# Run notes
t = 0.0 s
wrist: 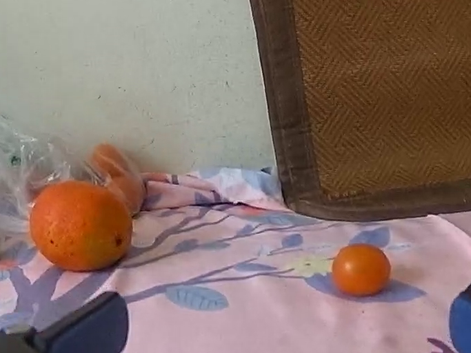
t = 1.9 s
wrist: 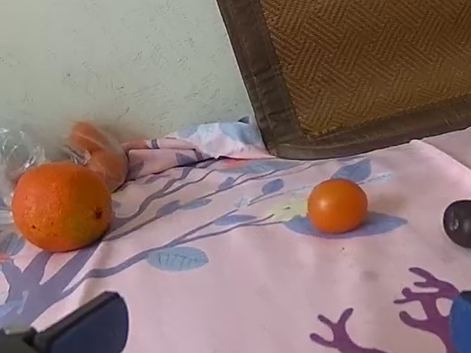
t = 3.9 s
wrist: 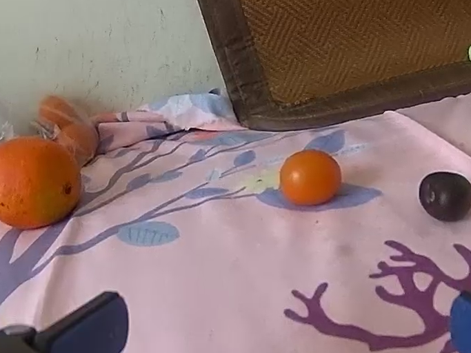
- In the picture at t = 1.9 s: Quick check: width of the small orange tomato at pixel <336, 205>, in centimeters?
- 3.3 centimeters
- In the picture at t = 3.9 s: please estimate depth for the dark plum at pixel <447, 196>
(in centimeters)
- 23.0 centimeters
